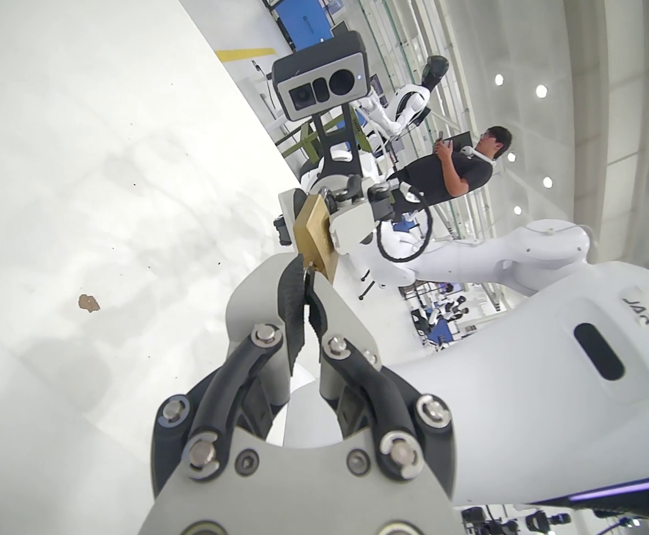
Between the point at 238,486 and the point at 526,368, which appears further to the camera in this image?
the point at 526,368

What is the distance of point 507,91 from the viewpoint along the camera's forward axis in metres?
4.45

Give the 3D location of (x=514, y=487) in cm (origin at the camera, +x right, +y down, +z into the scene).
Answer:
(22.1, 25.3, 28.0)

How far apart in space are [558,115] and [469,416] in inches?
229.20

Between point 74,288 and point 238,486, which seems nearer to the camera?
point 238,486

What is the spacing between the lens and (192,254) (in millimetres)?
275

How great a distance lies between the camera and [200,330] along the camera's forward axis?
248 millimetres

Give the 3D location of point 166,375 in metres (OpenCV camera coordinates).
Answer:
(-0.128, 0.088, 0.199)

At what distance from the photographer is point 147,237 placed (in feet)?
0.77

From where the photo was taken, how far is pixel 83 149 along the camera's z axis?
0.675 ft

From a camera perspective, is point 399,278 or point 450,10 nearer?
point 399,278

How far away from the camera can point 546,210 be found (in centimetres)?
506.6

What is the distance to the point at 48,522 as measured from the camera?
0.10m

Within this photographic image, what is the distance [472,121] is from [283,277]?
253.02 inches

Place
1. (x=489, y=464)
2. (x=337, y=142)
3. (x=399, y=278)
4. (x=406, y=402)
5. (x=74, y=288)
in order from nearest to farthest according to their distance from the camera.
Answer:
1. (x=406, y=402)
2. (x=74, y=288)
3. (x=337, y=142)
4. (x=489, y=464)
5. (x=399, y=278)

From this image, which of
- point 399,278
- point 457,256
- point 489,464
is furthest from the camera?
point 399,278

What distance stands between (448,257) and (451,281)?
0.185 ft

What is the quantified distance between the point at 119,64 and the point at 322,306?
1.243ft

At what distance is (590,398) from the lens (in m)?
0.25

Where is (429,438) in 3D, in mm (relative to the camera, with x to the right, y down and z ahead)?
(27, 44, 66)

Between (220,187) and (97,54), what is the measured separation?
188mm

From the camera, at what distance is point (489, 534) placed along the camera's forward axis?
263.4 cm

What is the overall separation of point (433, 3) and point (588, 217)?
4504mm
